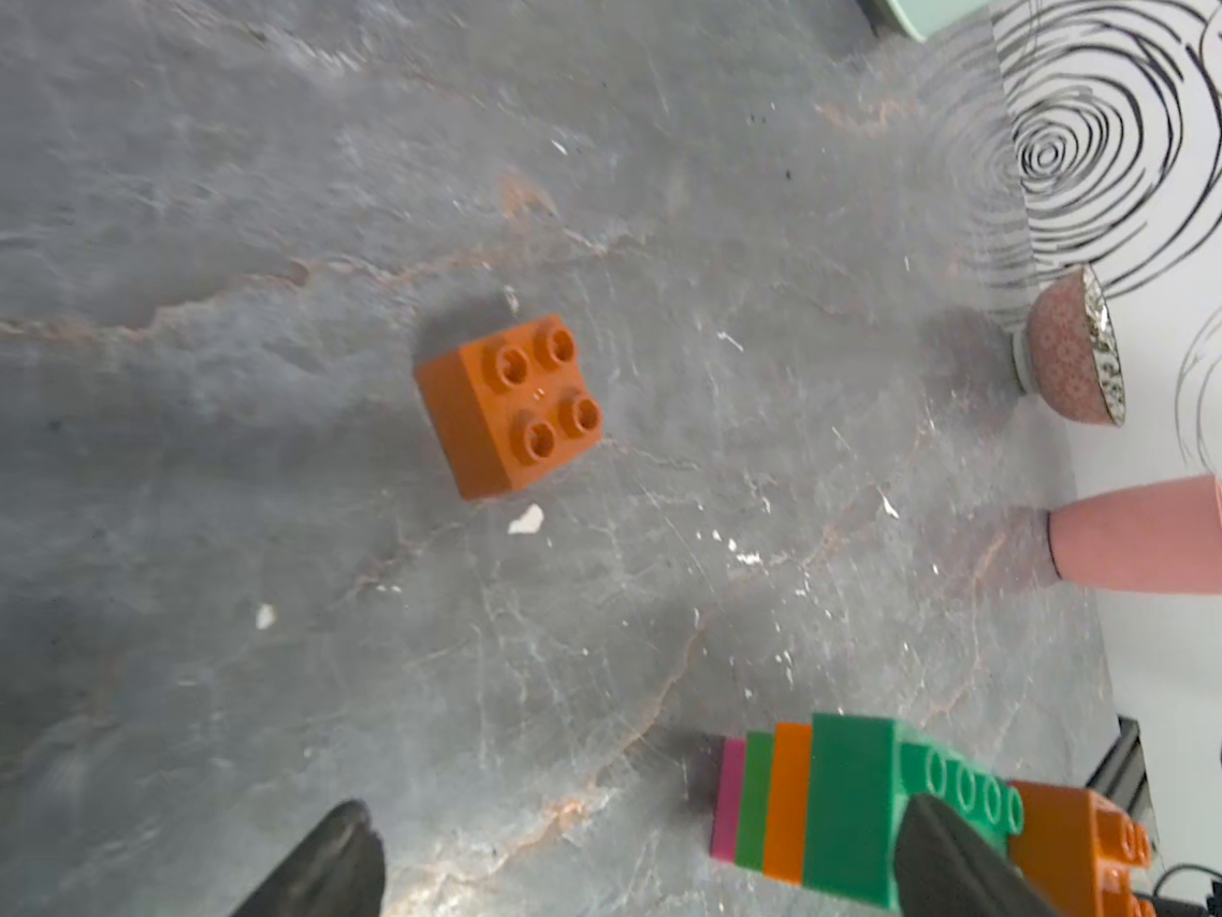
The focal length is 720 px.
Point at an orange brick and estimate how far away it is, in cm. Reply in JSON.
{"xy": [517, 421], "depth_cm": 15.8}
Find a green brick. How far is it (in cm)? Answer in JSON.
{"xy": [760, 752], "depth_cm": 18.4}
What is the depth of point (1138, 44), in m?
0.680
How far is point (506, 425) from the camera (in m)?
0.157
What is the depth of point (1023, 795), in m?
0.179
